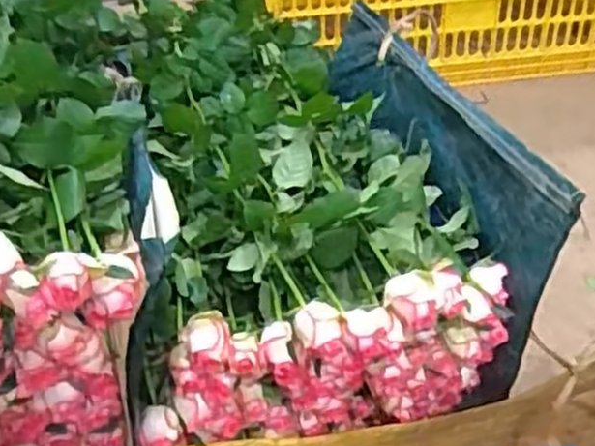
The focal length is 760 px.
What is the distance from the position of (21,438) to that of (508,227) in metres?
0.514

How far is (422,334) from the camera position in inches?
29.74

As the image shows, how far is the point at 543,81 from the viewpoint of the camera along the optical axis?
77.30 inches

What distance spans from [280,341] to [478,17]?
1.421m

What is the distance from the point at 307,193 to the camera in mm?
849

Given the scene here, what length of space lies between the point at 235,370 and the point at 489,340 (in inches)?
10.35

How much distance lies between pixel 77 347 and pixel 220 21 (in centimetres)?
51.2

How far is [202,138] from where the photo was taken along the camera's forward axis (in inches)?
36.78

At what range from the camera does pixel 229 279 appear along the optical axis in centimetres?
82.1

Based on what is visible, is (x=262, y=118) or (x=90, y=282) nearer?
(x=90, y=282)

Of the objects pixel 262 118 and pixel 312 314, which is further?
pixel 262 118

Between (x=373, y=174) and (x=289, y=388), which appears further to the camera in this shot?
(x=373, y=174)

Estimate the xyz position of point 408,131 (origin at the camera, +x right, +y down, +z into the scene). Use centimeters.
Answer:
(14.4, -11.9, 98.1)

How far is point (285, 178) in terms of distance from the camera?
835 mm

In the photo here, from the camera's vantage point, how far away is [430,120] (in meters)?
0.937

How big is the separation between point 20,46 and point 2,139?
0.133 m

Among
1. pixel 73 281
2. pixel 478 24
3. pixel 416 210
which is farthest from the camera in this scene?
pixel 478 24

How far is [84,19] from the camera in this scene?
96.0cm

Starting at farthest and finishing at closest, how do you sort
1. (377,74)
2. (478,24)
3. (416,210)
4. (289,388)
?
1. (478,24)
2. (377,74)
3. (416,210)
4. (289,388)

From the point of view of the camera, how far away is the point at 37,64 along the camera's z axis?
0.756 m

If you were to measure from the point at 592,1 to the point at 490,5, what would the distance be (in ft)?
0.921

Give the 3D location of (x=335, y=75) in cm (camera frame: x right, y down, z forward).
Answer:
(6.0, -23.5, 120.7)

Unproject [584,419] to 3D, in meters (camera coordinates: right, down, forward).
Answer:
(0.335, 0.229, 0.906)
